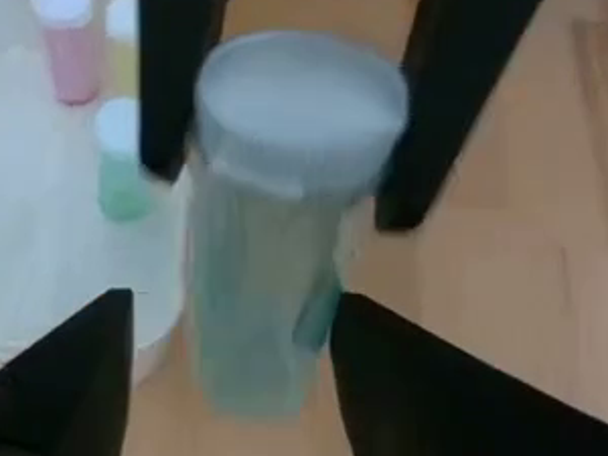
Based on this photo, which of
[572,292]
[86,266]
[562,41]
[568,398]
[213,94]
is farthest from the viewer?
[562,41]

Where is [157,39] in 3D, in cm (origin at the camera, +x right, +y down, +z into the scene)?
(-1.9, -2.4, 8.1)

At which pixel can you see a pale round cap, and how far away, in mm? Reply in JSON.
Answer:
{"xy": [302, 102], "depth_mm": 81}

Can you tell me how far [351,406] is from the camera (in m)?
0.098

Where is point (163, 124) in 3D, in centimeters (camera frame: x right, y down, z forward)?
(-1.8, -1.4, 8.4)

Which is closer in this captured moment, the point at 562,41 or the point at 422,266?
the point at 422,266

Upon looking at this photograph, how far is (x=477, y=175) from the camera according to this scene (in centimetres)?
36.4

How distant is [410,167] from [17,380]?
0.178 feet

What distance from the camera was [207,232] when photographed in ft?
0.285

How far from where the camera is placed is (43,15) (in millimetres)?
277

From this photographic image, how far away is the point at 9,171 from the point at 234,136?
26.8cm

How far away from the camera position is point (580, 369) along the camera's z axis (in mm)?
323

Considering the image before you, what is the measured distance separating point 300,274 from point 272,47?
3.0cm

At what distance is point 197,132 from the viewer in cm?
8.2

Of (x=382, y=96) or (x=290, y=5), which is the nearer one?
(x=382, y=96)

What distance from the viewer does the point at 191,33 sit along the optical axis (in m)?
0.081

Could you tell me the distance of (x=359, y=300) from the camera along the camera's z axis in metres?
0.101

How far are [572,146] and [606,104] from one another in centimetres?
4.2
